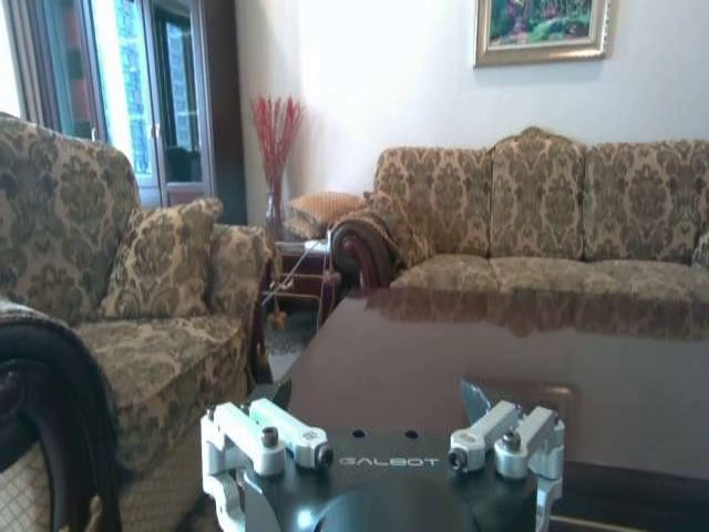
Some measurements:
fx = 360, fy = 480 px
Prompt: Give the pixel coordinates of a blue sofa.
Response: Not visible

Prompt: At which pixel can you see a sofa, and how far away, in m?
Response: (553, 222), 2.18 m

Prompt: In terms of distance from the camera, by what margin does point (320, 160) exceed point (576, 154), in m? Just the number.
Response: 0.66

